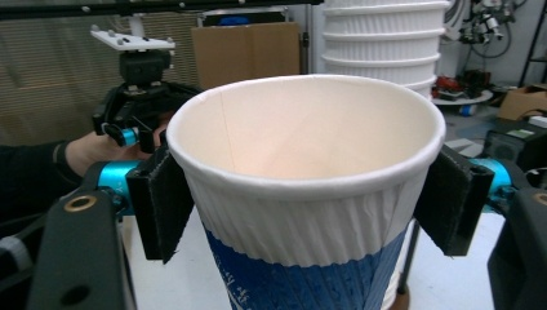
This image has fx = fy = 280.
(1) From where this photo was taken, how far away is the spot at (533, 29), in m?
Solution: roughly 2.566 meters
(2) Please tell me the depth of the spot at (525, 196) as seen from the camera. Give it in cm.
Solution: roughly 6.6 centimeters
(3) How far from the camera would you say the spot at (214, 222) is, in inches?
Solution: roughly 2.7 inches
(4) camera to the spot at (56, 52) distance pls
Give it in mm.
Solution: roughly 2023 millimeters
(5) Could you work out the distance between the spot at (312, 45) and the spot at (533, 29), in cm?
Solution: roughly 222.6 centimeters
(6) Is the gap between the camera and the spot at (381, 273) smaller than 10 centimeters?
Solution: yes
